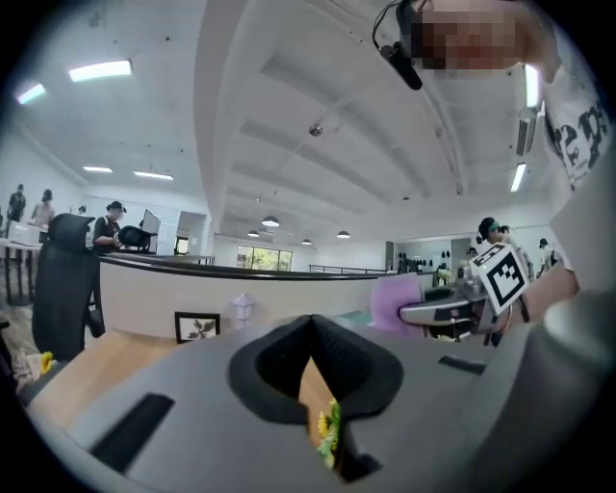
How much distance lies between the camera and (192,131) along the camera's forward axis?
6.610ft

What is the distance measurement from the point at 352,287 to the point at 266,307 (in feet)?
1.723

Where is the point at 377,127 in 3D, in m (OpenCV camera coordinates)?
(1.312, -2.248, 2.172)

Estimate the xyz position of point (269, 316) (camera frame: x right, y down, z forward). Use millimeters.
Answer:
(-164, 293, 546)

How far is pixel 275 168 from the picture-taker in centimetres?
363.1

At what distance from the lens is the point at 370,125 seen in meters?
2.172

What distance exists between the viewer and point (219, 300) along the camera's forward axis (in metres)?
0.450

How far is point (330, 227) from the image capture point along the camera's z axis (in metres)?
6.307

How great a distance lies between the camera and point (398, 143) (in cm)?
242.1

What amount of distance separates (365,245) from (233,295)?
19.636ft

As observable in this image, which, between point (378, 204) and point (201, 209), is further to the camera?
point (378, 204)

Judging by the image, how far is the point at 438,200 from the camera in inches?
150.53

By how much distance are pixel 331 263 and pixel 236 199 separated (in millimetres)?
4523

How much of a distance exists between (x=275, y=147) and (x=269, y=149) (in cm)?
17.9

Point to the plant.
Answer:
(329,431)

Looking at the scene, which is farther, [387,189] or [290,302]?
[387,189]

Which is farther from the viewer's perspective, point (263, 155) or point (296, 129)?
point (263, 155)

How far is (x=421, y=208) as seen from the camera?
4.320 meters
